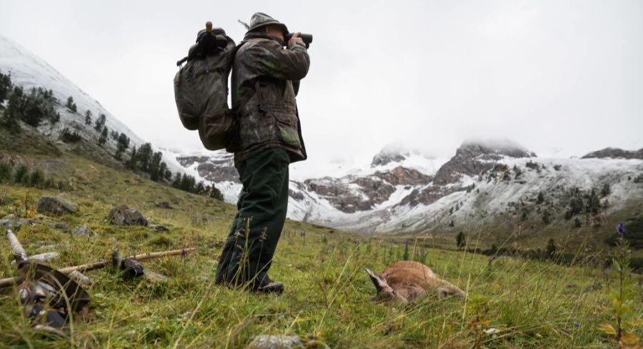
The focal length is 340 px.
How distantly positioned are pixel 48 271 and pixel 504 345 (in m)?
3.24

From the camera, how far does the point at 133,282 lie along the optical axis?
3406 mm

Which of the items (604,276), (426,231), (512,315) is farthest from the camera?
(604,276)

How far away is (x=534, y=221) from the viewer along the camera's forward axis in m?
4.80

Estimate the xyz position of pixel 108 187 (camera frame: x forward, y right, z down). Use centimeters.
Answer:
(5266, -3285, 204)

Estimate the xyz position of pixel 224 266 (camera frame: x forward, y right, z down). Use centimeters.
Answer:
(391, -111, 105)

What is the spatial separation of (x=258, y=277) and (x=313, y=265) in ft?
9.89

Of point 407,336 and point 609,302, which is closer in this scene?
point 407,336

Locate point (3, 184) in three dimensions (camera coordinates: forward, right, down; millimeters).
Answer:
(16484, -15346, 499)

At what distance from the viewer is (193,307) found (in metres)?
2.53

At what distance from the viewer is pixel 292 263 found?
7.60m

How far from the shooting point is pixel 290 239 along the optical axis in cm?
1572

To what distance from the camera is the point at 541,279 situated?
14.9ft

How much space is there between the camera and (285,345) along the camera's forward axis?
1847mm

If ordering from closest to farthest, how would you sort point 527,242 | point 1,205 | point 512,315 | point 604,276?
1. point 512,315
2. point 527,242
3. point 604,276
4. point 1,205

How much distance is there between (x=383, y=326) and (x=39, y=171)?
26.2m

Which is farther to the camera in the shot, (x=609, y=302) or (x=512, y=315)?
(x=609, y=302)

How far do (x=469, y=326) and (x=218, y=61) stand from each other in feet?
12.3

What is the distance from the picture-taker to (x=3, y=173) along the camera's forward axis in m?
20.8

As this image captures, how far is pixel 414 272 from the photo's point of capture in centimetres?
403

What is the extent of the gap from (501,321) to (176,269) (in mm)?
3292

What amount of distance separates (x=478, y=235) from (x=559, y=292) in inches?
40.3

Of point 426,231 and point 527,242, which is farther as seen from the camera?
point 527,242
